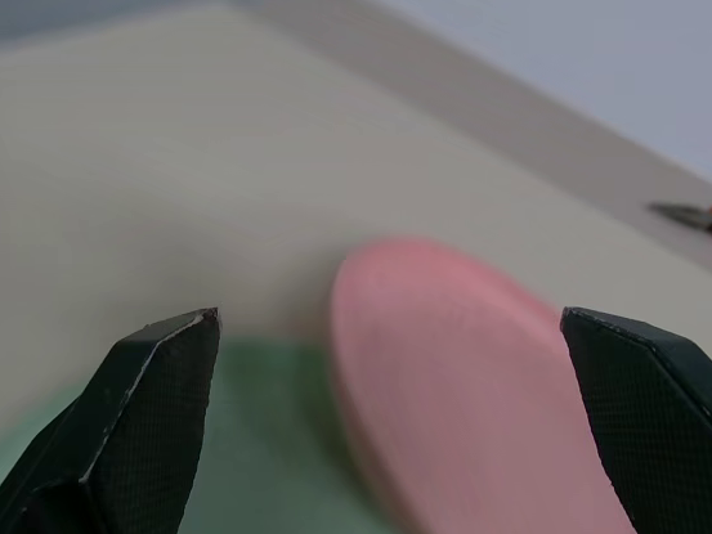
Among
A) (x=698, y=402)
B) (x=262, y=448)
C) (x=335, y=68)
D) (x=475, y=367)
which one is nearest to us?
(x=698, y=402)

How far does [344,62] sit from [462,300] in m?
0.243

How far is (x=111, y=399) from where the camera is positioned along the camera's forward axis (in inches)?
2.51

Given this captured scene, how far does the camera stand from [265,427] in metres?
0.162

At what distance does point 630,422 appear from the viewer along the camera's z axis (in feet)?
0.257

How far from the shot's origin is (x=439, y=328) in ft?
0.763

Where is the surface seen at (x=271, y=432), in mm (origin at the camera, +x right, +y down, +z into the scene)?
(-27, 54, 162)

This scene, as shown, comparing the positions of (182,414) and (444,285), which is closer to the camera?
(182,414)

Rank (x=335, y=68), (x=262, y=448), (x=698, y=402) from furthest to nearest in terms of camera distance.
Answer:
(x=335, y=68) > (x=262, y=448) > (x=698, y=402)

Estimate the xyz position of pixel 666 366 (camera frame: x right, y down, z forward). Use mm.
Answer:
(43, 14, 71)

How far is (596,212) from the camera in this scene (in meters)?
0.387

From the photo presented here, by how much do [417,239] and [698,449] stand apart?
0.210 metres

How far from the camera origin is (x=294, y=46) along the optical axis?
39.1cm

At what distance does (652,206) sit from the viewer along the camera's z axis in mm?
435

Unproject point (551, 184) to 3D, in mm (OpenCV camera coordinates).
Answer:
(149, -63, 391)

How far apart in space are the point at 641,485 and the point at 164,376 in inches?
2.87

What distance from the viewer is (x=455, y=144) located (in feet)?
1.238

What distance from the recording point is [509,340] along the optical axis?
0.246 meters

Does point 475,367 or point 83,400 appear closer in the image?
point 83,400

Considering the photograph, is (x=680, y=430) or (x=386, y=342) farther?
(x=386, y=342)

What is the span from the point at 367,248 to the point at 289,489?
126 mm

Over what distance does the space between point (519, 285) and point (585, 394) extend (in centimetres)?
19.0

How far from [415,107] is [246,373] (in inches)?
11.37
